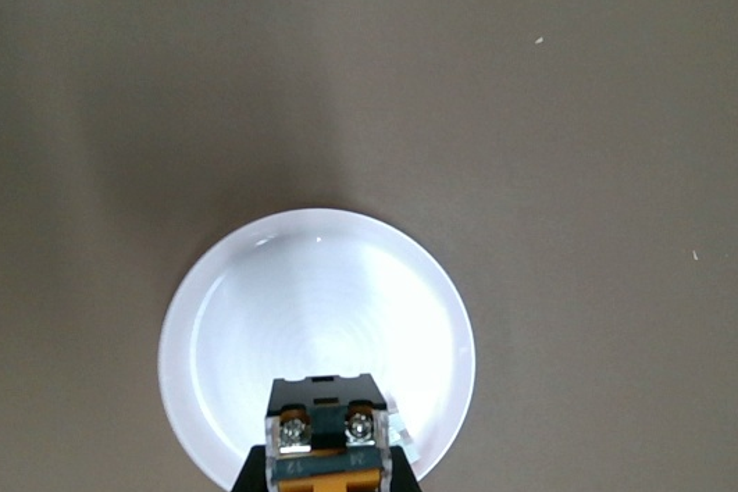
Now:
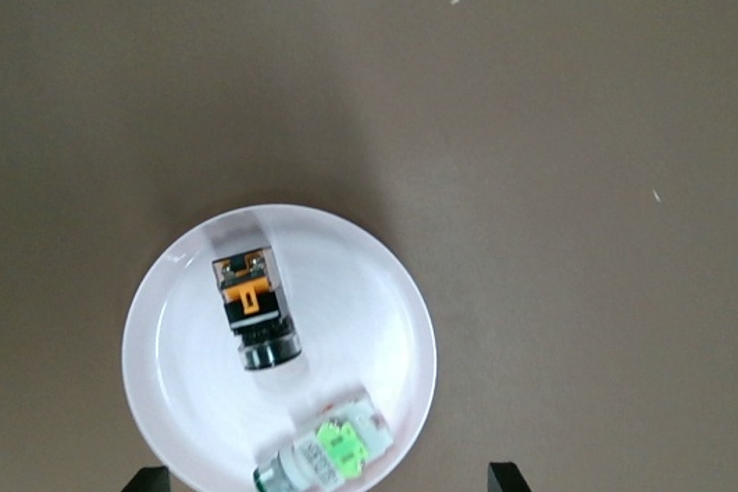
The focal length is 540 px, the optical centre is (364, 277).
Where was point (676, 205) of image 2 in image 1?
[711, 266]
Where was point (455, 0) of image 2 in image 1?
[539, 40]
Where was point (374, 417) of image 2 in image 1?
[400, 432]
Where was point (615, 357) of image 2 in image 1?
[634, 402]
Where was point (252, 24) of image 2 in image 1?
[338, 29]
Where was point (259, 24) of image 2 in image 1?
[344, 31]
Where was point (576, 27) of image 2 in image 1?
[645, 84]
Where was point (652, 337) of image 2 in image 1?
[671, 387]
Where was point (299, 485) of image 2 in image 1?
hidden
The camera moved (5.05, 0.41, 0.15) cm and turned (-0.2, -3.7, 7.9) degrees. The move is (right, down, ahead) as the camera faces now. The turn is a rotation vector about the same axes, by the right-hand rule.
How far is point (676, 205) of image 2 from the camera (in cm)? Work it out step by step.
In image 1: (711, 266)
Lens distortion: small
Corrected for the turn = (711, 266) rotated by (0.2, 3.7, -7.9) degrees = (757, 211)
Disparity in x = 757 - 676 = 81 px
Pixels from centre = 757 - 364 = 393 px
Depth = (focal length * move right - pixels from centre * move ahead) / disparity = (540 * 5.05 - 393 * 0.15) / 81 = (2727 - 58.95) / 81 = 2668.05 / 81 = 32.9 cm
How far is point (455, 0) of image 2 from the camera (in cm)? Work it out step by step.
In image 1: (539, 40)
Lens distortion: small
Corrected for the turn = (539, 40) rotated by (0.2, 3.7, -7.9) degrees = (543, 8)
Disparity in x = 543 - 455 = 88 px
Pixels from centre = 543 - 364 = 179 px
Depth = (focal length * move right - pixels from centre * move ahead) / disparity = (540 * 5.05 - 179 * 0.15) / 88 = (2727 - 26.85) / 88 = 2700.15 / 88 = 30.7 cm
